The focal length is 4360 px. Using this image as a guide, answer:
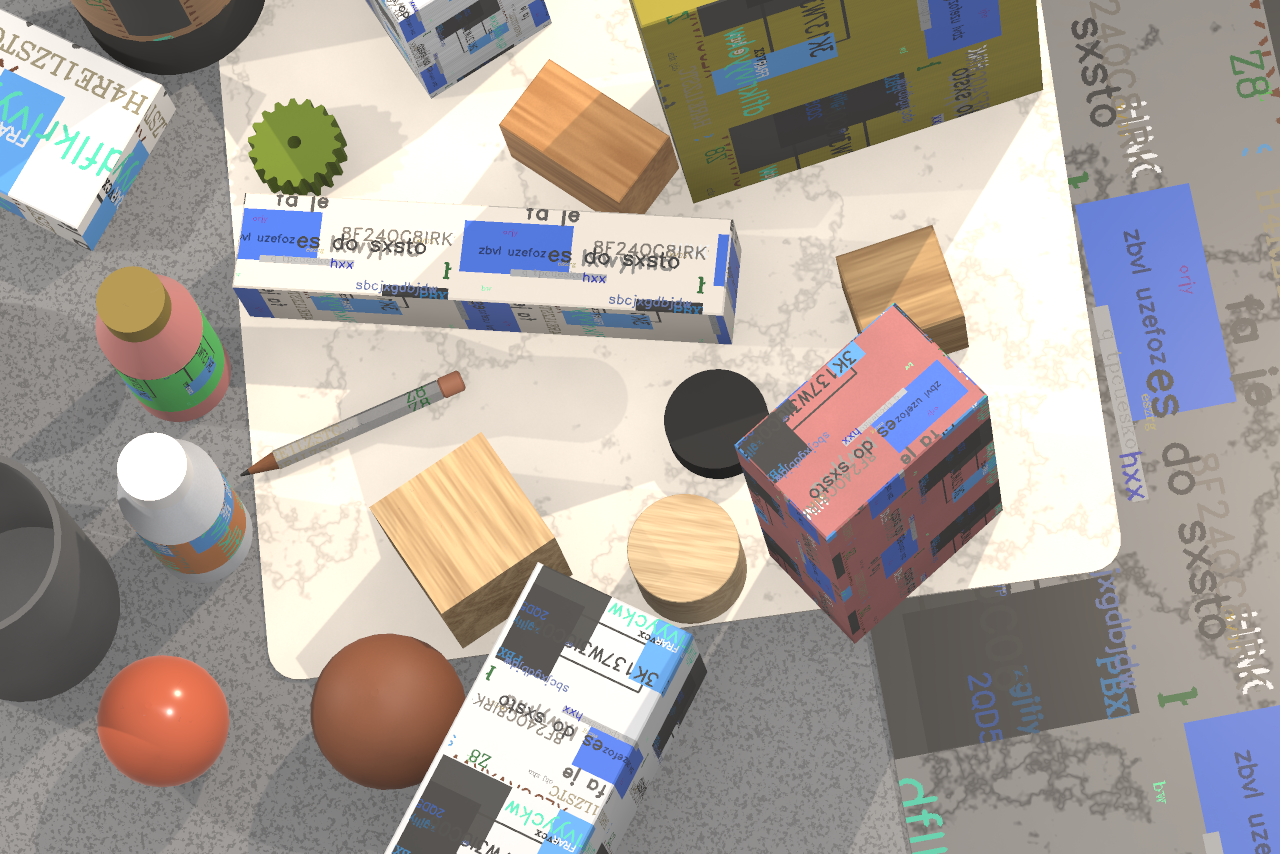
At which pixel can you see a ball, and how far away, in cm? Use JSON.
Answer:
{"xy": [385, 709], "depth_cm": 182.5}

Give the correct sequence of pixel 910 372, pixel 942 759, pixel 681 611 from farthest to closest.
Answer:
1. pixel 942 759
2. pixel 681 611
3. pixel 910 372

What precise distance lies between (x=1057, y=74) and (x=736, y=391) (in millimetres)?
864

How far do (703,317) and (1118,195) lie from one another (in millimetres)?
840

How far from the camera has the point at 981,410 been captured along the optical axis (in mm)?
1745

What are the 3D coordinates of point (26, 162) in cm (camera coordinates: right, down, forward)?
(-27.6, -11.9, 195.9)

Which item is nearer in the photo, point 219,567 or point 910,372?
point 910,372

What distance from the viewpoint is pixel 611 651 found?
5.971 ft

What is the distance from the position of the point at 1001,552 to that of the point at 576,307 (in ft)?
0.70

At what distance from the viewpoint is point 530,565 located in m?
1.86

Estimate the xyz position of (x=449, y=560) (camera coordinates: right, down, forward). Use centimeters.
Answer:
(-8.1, 5.7, 184.8)

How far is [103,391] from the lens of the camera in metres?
1.95

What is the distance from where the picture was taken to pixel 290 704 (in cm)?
189.9

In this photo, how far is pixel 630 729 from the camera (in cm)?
180.9

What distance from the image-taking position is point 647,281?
6.216ft

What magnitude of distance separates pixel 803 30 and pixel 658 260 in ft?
0.47

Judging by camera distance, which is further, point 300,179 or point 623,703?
point 300,179

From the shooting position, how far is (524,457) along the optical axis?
1.92m
